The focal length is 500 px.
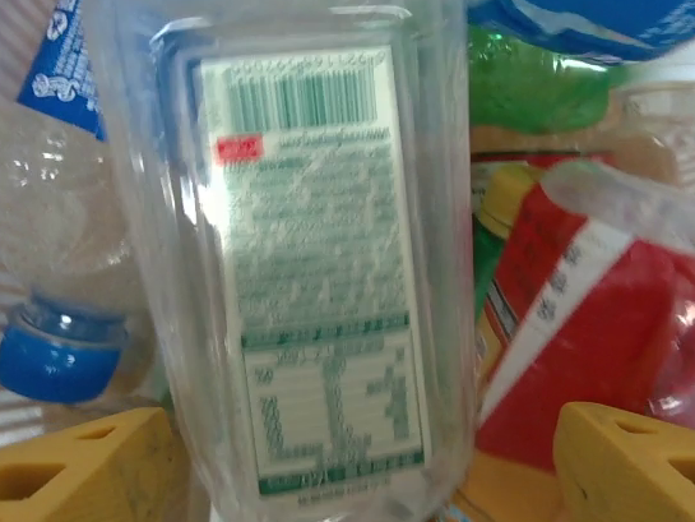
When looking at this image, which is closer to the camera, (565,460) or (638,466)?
(638,466)

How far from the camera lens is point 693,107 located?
14.7 centimetres

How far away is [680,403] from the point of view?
0.087 m

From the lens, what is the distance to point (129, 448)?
3.18 inches

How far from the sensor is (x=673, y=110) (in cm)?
14.9

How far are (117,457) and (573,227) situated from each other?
84mm

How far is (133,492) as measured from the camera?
0.082 metres

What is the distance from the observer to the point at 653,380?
87mm

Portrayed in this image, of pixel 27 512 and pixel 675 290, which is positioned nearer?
pixel 27 512

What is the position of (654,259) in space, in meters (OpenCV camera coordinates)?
(0.052, 0.000, 0.083)

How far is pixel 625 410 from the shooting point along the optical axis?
0.296ft

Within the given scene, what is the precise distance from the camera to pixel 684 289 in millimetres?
83

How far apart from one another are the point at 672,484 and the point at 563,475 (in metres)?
0.032

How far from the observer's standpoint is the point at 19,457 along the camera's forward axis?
0.243ft

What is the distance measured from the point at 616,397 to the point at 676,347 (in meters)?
0.014

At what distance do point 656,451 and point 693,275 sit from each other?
0.030 m

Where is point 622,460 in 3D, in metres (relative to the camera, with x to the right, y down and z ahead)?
(0.039, 0.028, 0.072)

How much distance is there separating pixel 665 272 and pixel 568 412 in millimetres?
29

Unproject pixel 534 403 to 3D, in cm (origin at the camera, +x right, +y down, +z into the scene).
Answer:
(3.7, 2.8, 9.8)
